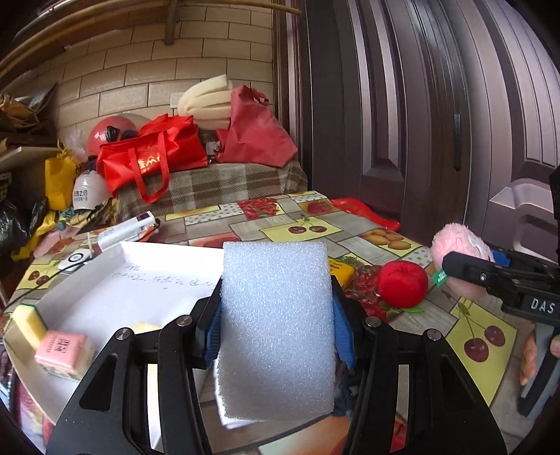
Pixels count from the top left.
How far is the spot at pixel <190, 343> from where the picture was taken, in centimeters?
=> 7 centimeters
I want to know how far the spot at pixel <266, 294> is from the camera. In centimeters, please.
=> 9 centimeters
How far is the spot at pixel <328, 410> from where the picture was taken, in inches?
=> 3 inches
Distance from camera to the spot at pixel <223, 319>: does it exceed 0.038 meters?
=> yes
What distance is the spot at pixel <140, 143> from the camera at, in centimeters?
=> 59 centimeters
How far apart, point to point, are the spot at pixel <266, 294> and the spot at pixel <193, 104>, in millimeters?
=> 832 millimeters
